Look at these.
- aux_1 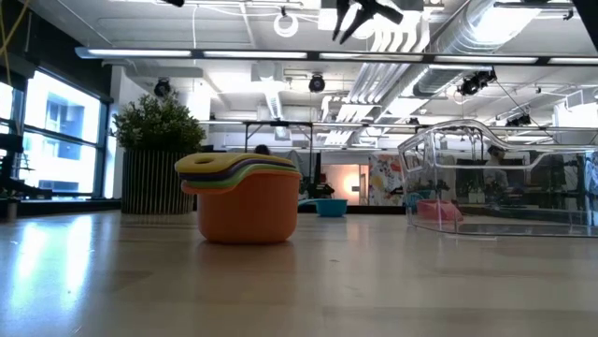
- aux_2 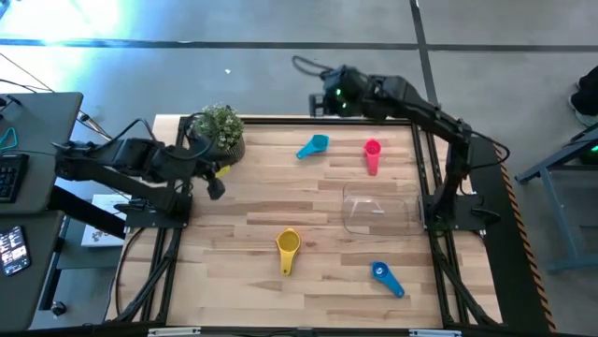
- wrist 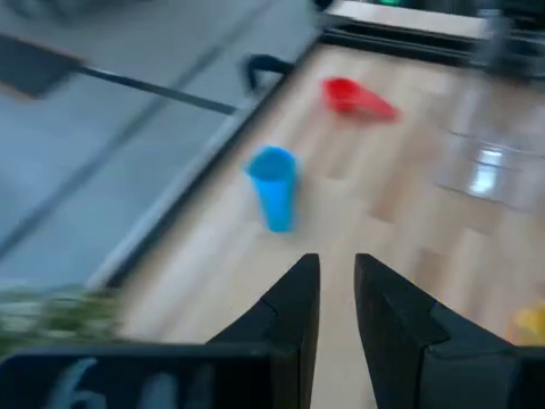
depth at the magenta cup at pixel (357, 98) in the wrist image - 606mm
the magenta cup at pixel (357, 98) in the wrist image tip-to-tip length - 133mm
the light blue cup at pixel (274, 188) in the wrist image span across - 56mm
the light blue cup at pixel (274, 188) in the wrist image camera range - 497mm
